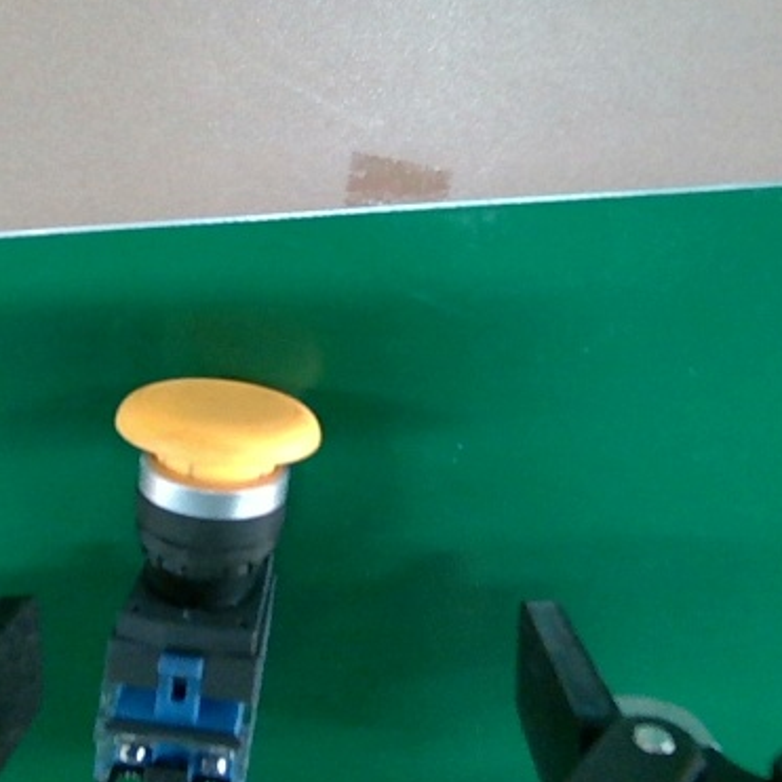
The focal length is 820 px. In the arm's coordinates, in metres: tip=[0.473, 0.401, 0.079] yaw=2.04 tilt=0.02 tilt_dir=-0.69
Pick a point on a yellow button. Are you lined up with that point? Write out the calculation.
Yellow button: pixel (216, 536)
Where the gripper would land: (292, 584)
Offset right in the image ≈ -0.011 m
Offset up in the image ≈ 0.022 m
Image right, in the arm's axes = (cos(yaw), sin(yaw)) = (cos(2.04), sin(2.04)) = (-0.452, 0.892)
Image up, in the arm's axes = (-sin(yaw), cos(yaw)) = (-0.892, -0.452)
Move = offset right × image right + offset up × image up = -0.011 × (-0.452, 0.892) + 0.022 × (-0.892, -0.452) = (-0.015, -0.020) m
New position = tip + move = (0.473, 0.401) + (-0.015, -0.020) = (0.458, 0.381) m
Length of the move = √((-0.015)² + (-0.020)²) = 0.025 m
Lined up (within 0.02 m)? 0.025 ≥ 0.02, so no
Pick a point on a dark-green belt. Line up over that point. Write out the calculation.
Dark-green belt: pixel (610, 365)
Where the gripper would land: (292, 584)
Offset right in the image ≈ 0.070 m
Offset up in the image ≈ 0.049 m
Image right, in the arm's axes = (cos(yaw), sin(yaw)) = (cos(2.04), sin(2.04)) = (-0.452, 0.892)
Image up, in the arm's axes = (-sin(yaw), cos(yaw)) = (-0.892, -0.452)
Move = offset right × image right + offset up × image up = 0.070 × (-0.452, 0.892) + 0.049 × (-0.892, -0.452) = (-0.075, 0.040) m
New position = tip + move = (0.473, 0.401) + (-0.075, 0.040) = (0.398, 0.441) m
Length of the move = √((-0.075)² + 0.040²) = 0.085 m
Already lined up (within 0.02 m)? 0.085 ≥ 0.02, so no
